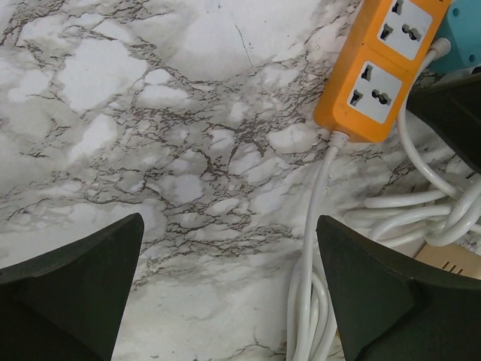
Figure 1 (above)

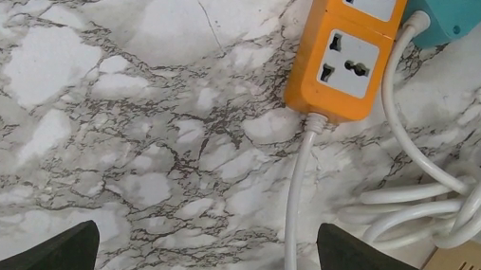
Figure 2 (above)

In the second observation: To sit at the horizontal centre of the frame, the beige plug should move left.
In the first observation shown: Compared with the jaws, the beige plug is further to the right in the image.
